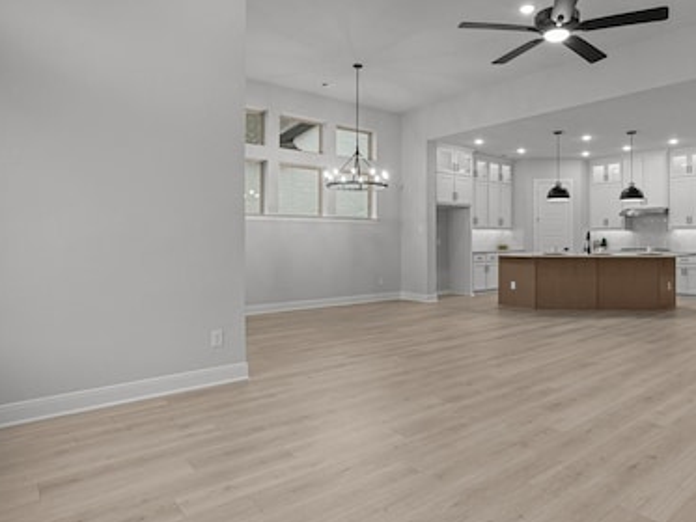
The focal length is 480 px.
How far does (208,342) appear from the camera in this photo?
405cm

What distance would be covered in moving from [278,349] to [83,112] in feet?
9.44

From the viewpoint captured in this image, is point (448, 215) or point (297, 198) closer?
point (297, 198)

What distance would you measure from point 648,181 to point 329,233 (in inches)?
276

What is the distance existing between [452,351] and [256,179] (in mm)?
4716

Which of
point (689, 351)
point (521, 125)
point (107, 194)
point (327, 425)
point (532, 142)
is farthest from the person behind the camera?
point (532, 142)

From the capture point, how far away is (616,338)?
208 inches

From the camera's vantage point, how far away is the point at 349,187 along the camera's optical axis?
7.62m

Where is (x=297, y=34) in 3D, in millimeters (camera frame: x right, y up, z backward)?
(-584, 2845, -6101)

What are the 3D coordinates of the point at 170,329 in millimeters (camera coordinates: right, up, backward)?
(-1299, -507, -3893)

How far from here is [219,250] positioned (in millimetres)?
4085

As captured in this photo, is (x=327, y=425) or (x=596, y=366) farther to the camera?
(x=596, y=366)

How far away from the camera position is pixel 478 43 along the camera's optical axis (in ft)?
19.7

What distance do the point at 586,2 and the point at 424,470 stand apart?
4.97m

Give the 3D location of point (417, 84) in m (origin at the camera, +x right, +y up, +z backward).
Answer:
(1.18, 2.91, -7.77)

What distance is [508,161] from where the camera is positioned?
11.1 m

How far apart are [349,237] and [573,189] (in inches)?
225

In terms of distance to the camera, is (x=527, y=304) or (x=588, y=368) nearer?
(x=588, y=368)

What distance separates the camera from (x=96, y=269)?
142 inches

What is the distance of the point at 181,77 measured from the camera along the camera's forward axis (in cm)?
387

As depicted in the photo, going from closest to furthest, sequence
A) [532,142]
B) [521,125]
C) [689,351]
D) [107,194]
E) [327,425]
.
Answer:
[327,425] → [107,194] → [689,351] → [521,125] → [532,142]

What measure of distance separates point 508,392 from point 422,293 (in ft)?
18.8

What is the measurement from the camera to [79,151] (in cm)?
354
